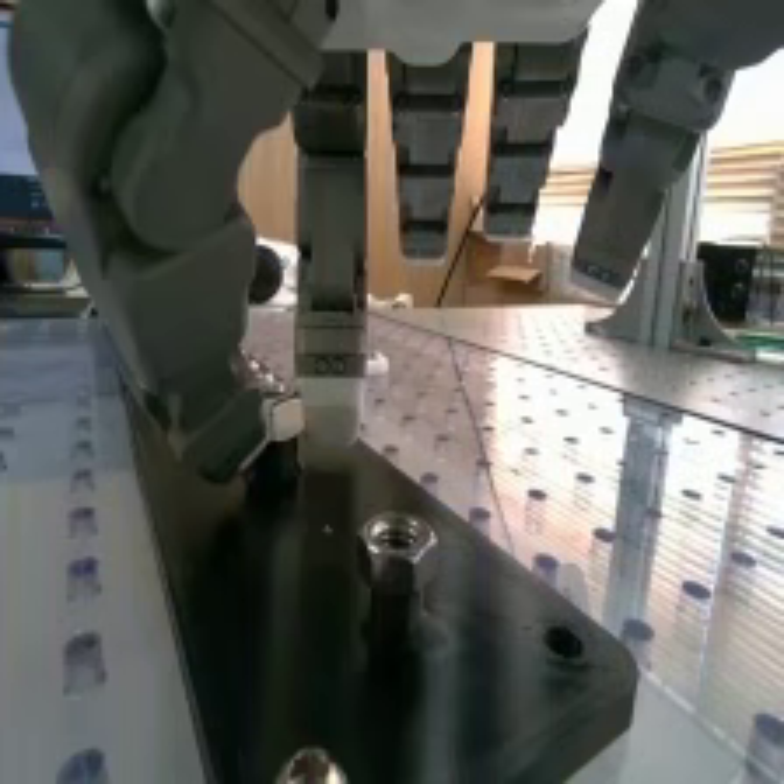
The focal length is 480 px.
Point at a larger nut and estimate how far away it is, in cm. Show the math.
Pixel: (397, 554)
Edges: (362, 553), (435, 553)
Size in the image = 435 - 362 = 73 px
True size ≈ 1.3 cm
Distance = focal length · true size / size in the image = 480 · 1.3 / 73 = 8.5 cm
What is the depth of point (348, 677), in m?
0.078
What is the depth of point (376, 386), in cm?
25.9
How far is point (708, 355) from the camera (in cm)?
40.3
